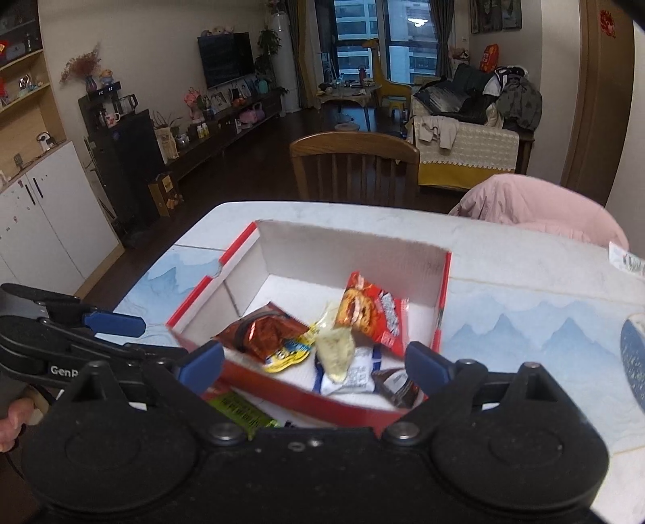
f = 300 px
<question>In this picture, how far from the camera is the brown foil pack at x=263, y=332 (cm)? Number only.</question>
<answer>34.8</answer>
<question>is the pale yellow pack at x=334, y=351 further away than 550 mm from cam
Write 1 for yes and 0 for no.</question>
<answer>0</answer>
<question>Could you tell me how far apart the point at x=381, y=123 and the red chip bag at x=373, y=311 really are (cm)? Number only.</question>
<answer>390.7</answer>
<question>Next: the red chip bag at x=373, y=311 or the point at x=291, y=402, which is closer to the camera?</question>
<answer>point at x=291, y=402</answer>
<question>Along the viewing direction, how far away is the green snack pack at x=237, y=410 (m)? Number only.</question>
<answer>0.308</answer>
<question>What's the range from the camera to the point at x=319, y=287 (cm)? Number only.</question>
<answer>46.8</answer>
